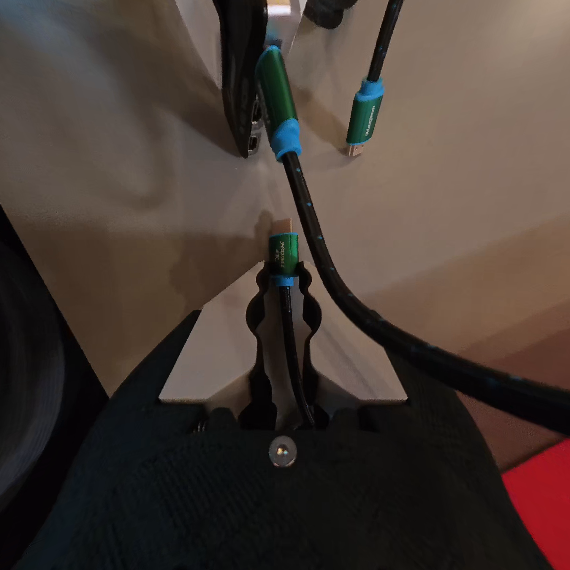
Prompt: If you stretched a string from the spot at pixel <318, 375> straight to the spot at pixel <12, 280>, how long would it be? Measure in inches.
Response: 11.4 in

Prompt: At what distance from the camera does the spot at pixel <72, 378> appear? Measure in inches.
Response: 9.1 in

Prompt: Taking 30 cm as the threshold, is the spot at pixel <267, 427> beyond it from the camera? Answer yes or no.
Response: no

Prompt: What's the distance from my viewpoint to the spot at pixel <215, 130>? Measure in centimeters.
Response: 16.2 cm

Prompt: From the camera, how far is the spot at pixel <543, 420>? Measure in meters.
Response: 0.039 m

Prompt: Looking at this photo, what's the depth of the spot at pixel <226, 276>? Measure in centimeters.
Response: 15.4 cm

